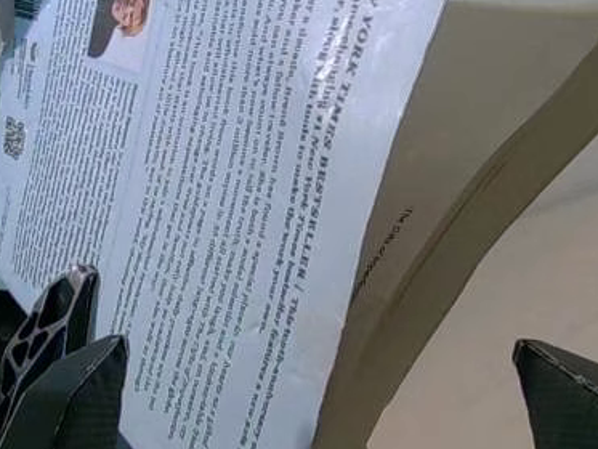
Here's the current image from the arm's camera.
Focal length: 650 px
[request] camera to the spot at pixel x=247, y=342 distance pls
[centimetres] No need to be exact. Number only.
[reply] 14
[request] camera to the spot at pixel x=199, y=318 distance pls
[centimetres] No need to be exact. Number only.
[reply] 15
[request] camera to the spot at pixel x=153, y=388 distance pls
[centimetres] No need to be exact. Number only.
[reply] 16
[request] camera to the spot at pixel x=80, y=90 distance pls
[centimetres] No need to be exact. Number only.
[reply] 20
